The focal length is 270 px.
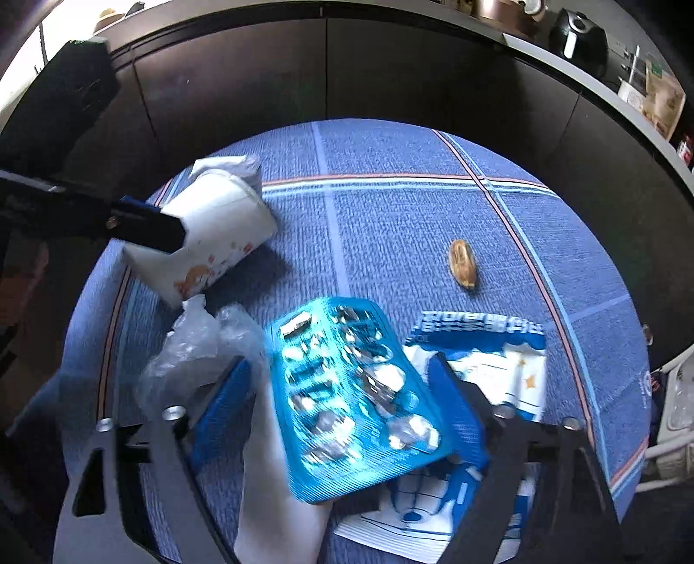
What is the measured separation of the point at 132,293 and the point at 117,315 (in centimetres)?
2.1

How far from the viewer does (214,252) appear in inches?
5.38

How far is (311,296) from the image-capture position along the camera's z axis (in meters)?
0.161

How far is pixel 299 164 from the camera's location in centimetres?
23.7

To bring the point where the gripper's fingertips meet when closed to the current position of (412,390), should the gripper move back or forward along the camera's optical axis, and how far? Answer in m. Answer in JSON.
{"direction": "back", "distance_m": 0.029}

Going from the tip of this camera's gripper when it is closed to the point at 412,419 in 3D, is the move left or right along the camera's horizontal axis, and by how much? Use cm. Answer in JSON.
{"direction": "right", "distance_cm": 2.6}

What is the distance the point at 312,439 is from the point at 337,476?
1.8 cm

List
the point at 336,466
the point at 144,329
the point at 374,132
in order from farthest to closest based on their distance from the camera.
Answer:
the point at 374,132 > the point at 144,329 > the point at 336,466

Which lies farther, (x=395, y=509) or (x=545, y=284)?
(x=545, y=284)

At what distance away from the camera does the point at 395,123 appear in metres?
0.296

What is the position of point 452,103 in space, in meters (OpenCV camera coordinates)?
(0.355, -0.595, 0.634)

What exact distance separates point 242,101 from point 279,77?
8.2 centimetres

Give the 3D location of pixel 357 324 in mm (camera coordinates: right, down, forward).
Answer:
(8, 15, 125)

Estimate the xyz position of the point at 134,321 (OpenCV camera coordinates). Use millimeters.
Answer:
(-144, 21, 146)

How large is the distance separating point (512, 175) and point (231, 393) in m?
0.345

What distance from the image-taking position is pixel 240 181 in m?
0.149

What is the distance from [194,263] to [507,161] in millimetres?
362

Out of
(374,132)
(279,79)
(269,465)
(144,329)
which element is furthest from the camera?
(279,79)

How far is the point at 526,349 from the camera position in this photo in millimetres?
97

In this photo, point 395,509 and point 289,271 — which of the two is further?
point 289,271

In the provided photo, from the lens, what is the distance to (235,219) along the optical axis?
5.60 inches

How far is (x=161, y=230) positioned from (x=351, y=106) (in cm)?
55.9

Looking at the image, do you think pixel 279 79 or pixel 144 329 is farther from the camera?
pixel 279 79

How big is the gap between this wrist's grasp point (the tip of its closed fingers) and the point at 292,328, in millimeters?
31

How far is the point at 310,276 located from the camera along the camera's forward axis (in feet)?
0.554

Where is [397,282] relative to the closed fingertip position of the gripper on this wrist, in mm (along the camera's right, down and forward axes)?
(36, -42, 39)

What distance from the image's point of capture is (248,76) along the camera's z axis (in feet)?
1.066
